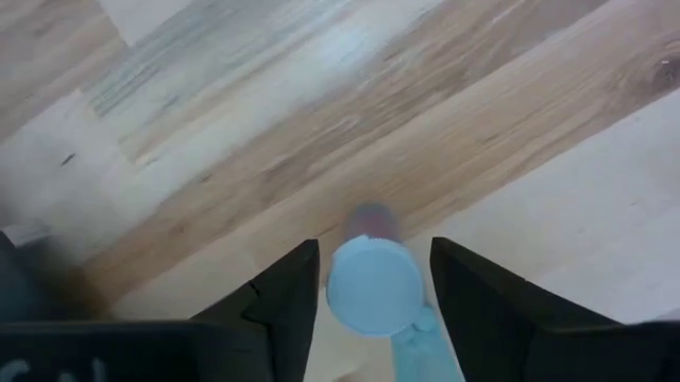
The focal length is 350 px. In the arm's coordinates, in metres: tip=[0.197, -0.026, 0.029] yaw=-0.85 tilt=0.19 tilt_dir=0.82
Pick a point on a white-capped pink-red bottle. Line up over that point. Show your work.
White-capped pink-red bottle: at (372, 287)
Where the gripper would land: (375, 254)
Gap right in the image ~ -0.002 m
Gap up in the image ~ -0.002 m
Image right, in the arm's axes = (cos(yaw), sin(yaw)) = (cos(-0.85), sin(-0.85)) = (0.660, -0.751)
Image up, in the arm's axes = (-sin(yaw), cos(yaw)) = (0.751, 0.660)
Move = gap right * image right + gap up * image up = -0.002 * (0.660, -0.751) + (-0.002) * (0.751, 0.660) = (-0.003, 0.000) m
New position = tip + move = (0.197, -0.026) + (-0.003, 0.000) = (0.194, -0.026) m
Distance to move = sqrt((-0.003)**2 + 0.000**2) = 0.003 m
Already lined up (within 0.02 m)? 0.003 < 0.02, so yes
